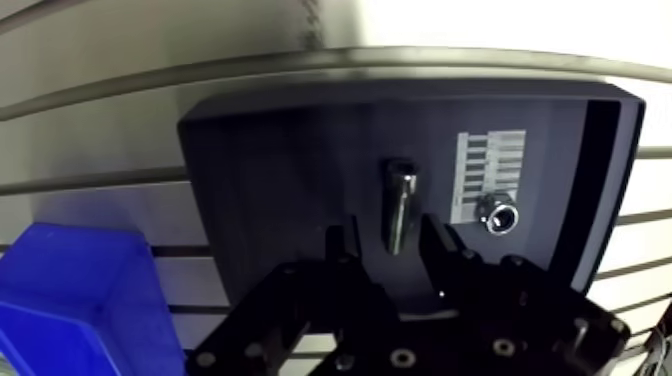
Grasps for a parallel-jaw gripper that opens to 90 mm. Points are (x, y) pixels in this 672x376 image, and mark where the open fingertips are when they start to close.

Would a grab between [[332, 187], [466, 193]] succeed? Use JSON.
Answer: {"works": true}

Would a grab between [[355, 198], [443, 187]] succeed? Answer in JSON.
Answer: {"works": true}

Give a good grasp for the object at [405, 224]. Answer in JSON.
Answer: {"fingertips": [[389, 262], [400, 138]]}

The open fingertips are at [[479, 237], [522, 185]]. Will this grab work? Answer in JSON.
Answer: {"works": true}

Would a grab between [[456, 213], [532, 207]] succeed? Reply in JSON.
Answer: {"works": true}

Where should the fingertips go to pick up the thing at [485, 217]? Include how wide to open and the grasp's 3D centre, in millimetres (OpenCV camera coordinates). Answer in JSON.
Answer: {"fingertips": [[461, 209], [527, 209]], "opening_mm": 39, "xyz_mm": [89, 9, 182]}

